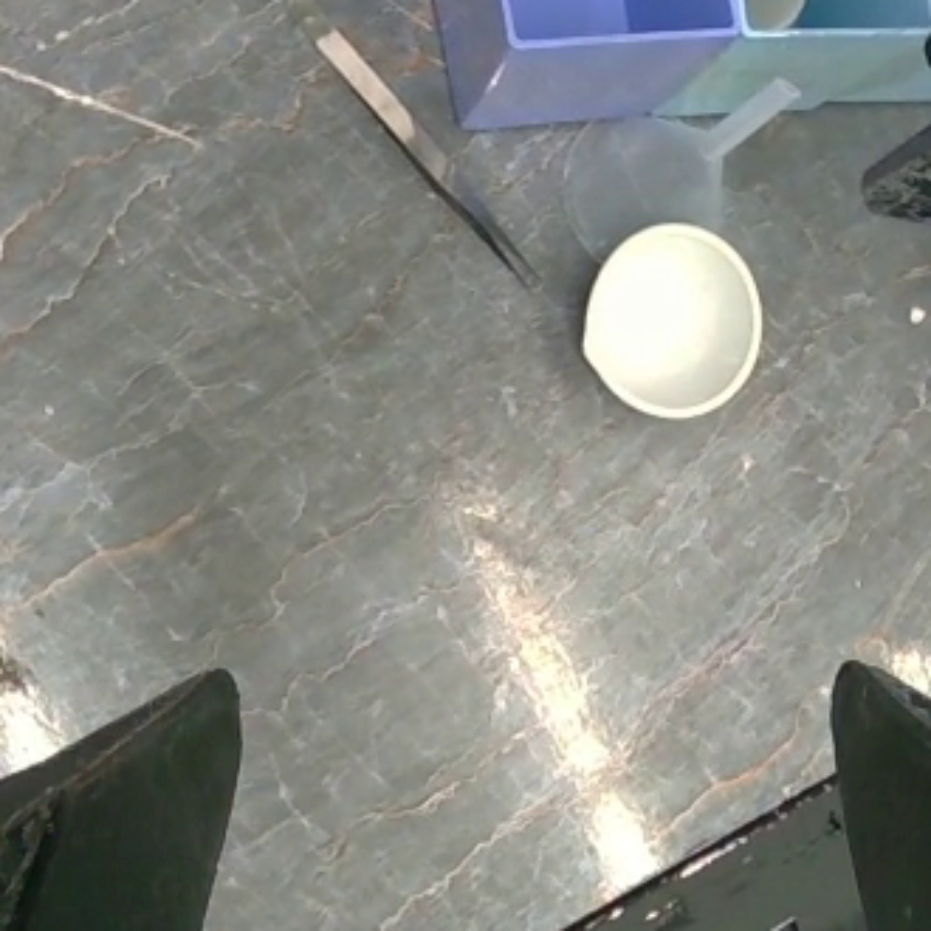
Q: Which side would I find the thin metal spatula seen at (308, 15) on relative to my fingers, left or right? Tell me briefly.
A: Left, as far as I can tell.
Q: How far forward must the end effector still travel before its fingertips draw level with the thin metal spatula seen at (308, 15)? Round it. Tell me briefly.
A: About 29 cm, forward only.
